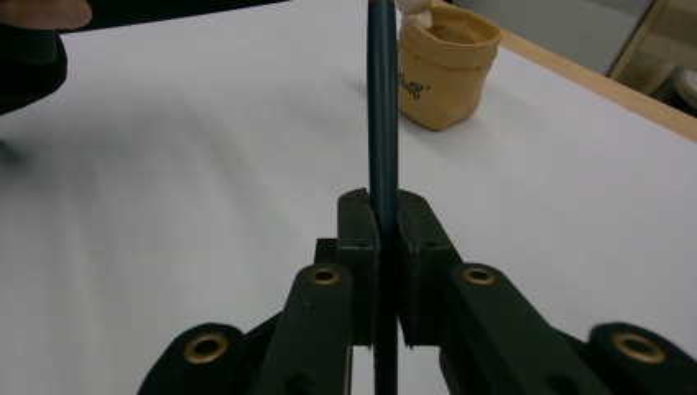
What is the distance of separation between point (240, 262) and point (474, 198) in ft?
0.53

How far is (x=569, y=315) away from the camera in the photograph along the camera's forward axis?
194 mm

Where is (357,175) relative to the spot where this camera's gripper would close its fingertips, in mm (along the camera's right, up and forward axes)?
(-2, 22, 151)

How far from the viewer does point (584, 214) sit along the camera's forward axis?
0.25 metres

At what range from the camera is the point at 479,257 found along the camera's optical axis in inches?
8.56

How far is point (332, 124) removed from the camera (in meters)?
0.31

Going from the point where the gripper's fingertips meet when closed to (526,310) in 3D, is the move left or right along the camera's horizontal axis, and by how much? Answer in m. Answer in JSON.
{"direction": "right", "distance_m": 0.020}

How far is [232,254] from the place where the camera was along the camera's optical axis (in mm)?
211

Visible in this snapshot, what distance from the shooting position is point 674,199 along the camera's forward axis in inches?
10.26

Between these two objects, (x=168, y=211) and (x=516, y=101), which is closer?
(x=168, y=211)

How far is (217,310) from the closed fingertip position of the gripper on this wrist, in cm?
11.9

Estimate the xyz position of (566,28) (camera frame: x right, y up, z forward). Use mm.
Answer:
(767, 591, 1245)

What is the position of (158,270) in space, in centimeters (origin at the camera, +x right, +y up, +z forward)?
(-10.7, -4.2, 20.1)

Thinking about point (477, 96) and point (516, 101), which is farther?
point (516, 101)

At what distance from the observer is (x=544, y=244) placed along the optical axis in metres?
0.23

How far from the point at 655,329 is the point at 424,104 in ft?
0.67

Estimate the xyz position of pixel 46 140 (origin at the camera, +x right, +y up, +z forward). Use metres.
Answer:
(-0.232, 0.043, 0.273)

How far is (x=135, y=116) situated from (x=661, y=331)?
39.1 centimetres

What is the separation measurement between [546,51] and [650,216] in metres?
0.31

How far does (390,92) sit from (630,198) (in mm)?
269

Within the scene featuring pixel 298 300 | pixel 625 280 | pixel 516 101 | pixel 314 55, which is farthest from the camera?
pixel 314 55

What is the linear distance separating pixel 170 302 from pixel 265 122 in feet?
0.55

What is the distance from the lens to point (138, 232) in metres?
0.22

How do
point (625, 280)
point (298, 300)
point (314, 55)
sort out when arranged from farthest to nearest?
point (314, 55), point (625, 280), point (298, 300)

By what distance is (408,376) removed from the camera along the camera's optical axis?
169 millimetres

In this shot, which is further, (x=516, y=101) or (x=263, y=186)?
(x=516, y=101)

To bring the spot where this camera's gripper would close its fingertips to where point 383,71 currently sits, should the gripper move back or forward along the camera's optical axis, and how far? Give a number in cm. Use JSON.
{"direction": "back", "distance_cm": 3.5}
